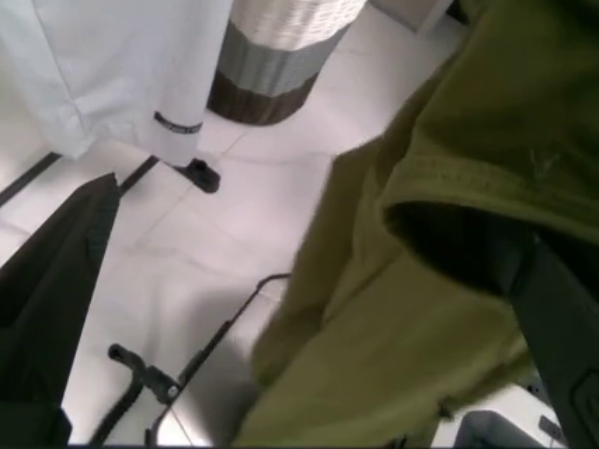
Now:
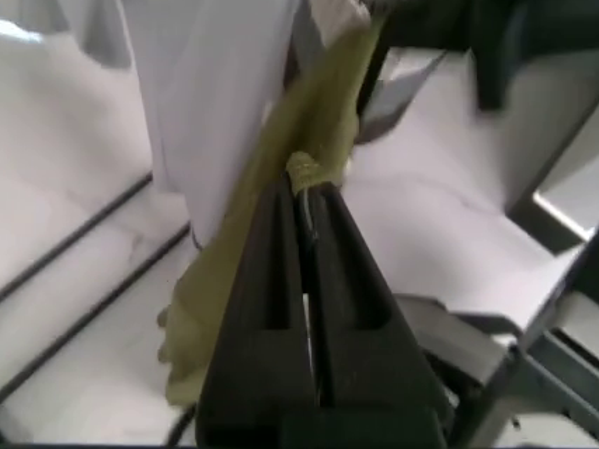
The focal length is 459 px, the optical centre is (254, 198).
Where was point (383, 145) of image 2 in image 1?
[292, 124]
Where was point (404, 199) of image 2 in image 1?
[317, 178]
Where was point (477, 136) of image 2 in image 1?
[380, 113]
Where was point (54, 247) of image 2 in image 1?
out of view
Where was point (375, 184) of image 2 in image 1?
[286, 164]
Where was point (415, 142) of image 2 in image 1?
[323, 120]
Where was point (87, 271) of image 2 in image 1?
out of view
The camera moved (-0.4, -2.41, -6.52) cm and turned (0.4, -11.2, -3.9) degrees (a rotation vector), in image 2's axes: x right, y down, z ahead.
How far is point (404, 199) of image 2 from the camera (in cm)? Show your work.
In image 1: (317, 178)
Lens distortion: small
With the camera's turn undone = (317, 178) rotated by (-0.4, 11.2, 3.9) degrees = (413, 188)
Disparity in y = 188 - 199 = -11 px
Pixels from centre = 188 - 198 = -10 px
Depth = (focal length * move down - pixels from centre * move ahead) / disparity = (459 * (-2.41) - (-10) * (-6.52)) / (-11) = (-1106.19 - 65.2) / (-11) = -1171.39 / (-11) = 106.5 cm
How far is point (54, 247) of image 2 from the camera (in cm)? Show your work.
In image 1: out of view, so can't triangulate
Estimated depth ~ 88.4 cm
